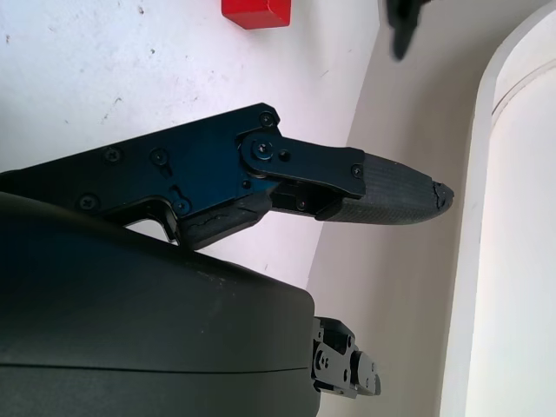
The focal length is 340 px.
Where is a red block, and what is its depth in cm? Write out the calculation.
Position in the image: (258, 13)
Endpoints: (222, 14), (290, 14)
Size in pixels = 290 − 222 = 68 px
Physical size ≈ 6.5 cm
Distance from the camera = focal length × physical size / size in pixels = 340 × 6.5 / 68 = 32.5 cm
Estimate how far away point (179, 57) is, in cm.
28.0
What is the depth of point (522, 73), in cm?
98.9
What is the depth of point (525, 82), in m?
1.002
